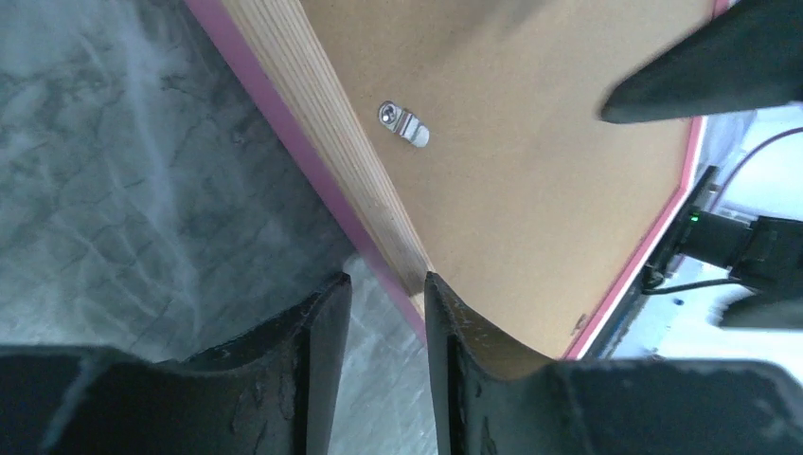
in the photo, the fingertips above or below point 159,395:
above
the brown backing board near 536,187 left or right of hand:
right
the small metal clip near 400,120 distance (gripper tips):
5.6 centimeters
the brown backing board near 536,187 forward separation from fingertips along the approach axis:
7.4 centimeters
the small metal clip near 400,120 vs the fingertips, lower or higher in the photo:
higher
